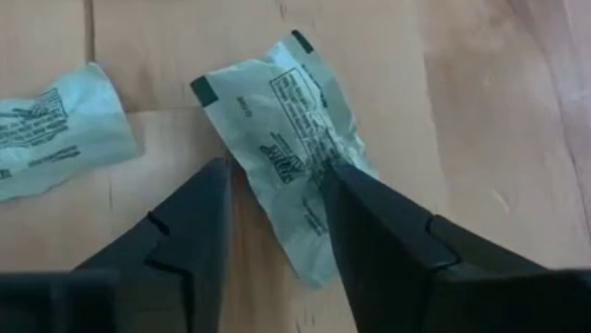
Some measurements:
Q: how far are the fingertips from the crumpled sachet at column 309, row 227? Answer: 1.2cm
